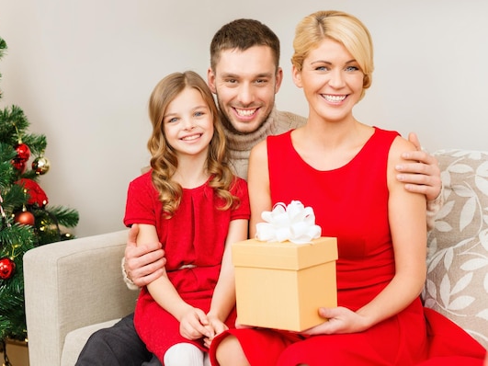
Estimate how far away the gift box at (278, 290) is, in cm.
154.5
